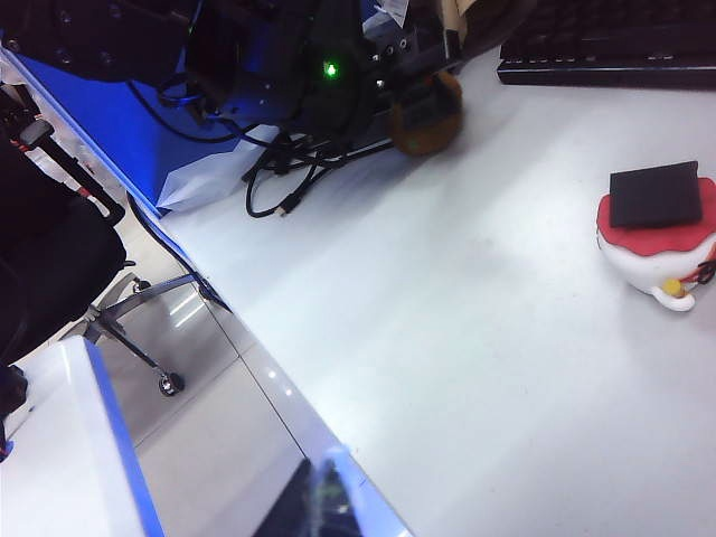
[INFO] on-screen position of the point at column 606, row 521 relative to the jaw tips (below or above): below
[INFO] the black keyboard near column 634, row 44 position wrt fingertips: right by 0.186m, up by 0.029m, forward by 0.316m
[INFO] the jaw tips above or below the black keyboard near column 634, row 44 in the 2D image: below
